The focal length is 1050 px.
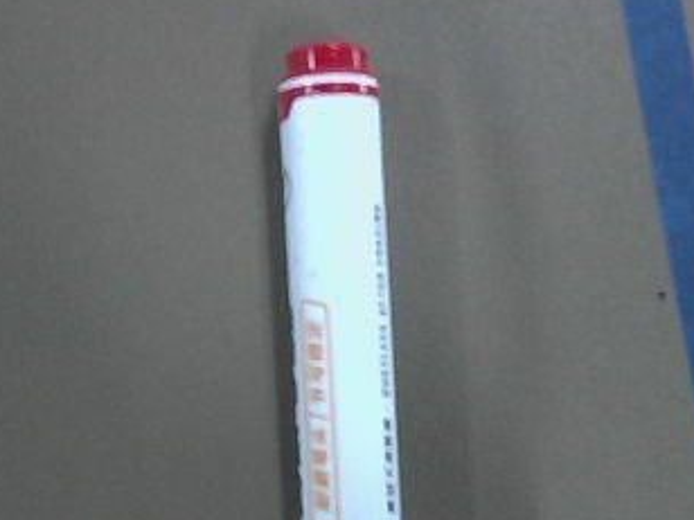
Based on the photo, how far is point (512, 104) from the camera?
0.17 metres

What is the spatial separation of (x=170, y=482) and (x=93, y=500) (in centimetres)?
1.2

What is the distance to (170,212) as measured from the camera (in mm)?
167

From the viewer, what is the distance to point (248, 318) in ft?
0.55

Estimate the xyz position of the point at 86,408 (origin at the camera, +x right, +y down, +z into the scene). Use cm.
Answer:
(-4.1, 2.3, 16.4)

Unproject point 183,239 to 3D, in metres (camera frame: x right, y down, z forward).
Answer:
(-0.026, -0.003, 0.167)

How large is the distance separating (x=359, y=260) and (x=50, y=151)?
0.05 m

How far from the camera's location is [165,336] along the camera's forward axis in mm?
166

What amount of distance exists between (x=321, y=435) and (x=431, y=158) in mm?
49

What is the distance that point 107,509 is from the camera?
6.44 inches

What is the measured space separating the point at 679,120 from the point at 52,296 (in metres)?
0.10

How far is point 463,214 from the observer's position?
0.552 ft

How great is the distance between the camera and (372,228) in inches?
6.02

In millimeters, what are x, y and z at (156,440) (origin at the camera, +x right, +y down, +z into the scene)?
(-30, 28, 164)

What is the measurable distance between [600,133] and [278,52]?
0.05 metres

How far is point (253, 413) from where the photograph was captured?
6.50 inches

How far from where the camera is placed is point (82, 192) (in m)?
0.17

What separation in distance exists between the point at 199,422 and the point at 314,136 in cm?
4.9
